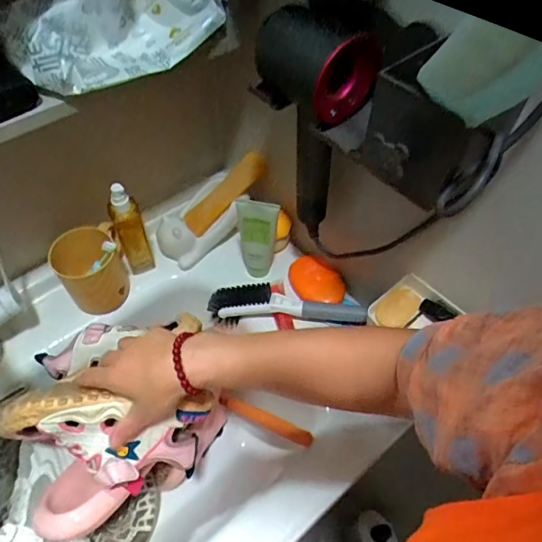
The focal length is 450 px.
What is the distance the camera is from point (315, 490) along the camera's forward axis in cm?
51.1

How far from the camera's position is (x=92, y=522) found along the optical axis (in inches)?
18.62

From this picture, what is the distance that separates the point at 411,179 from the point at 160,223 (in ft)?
1.369

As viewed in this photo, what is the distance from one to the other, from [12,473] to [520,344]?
1.926ft

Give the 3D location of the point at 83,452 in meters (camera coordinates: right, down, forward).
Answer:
(-0.197, 0.190, 0.470)

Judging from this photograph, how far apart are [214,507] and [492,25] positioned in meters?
0.631

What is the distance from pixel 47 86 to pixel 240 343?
291mm

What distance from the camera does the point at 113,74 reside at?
0.428 meters

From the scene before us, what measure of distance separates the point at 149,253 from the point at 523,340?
0.507m

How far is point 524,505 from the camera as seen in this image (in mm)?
216

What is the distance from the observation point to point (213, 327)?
0.670m

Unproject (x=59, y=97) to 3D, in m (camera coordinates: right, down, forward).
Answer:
(-0.194, -0.159, 0.408)

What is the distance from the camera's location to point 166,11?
17.62 inches

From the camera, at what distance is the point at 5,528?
484mm

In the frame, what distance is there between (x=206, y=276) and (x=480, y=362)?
0.453m

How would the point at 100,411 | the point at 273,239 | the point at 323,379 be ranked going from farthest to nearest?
the point at 273,239
the point at 100,411
the point at 323,379

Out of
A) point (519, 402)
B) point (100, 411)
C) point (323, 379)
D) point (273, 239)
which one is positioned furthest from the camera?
point (273, 239)

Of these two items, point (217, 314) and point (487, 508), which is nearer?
point (487, 508)

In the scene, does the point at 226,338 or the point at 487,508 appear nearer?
the point at 487,508

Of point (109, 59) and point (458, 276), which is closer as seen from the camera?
point (109, 59)

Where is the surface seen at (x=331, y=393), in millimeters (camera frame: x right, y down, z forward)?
(54, 110, 406)

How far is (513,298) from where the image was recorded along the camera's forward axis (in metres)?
0.467

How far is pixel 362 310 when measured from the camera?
23.64 inches
